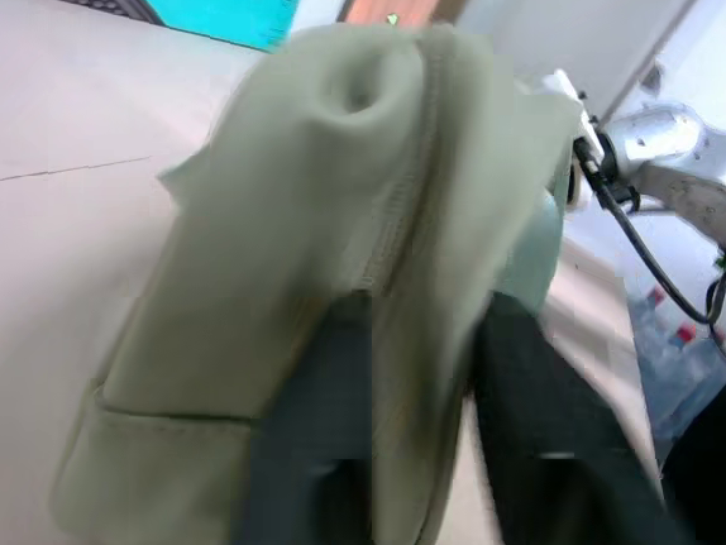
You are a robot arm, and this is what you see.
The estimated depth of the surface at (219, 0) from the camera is 66.5 centimetres.
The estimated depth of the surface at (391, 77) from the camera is 9.2 centimetres.
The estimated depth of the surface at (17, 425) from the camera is 16.3 centimetres.
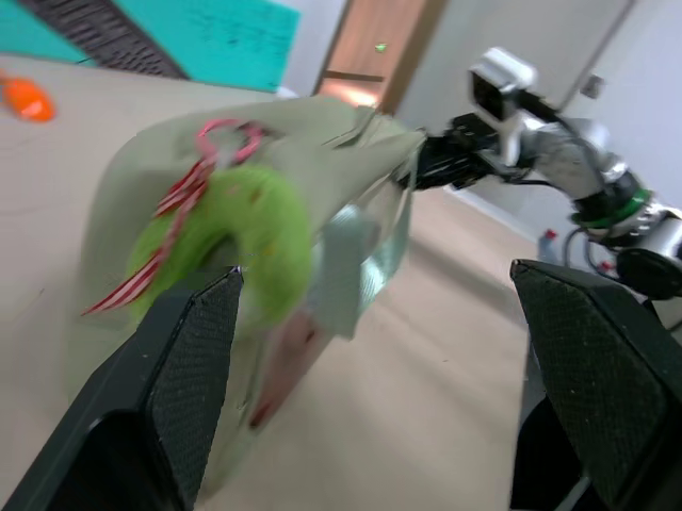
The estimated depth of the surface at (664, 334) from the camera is 6.4 centimetres.
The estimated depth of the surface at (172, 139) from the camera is 14.9 centimetres.
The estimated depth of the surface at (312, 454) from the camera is 23.8 centimetres.
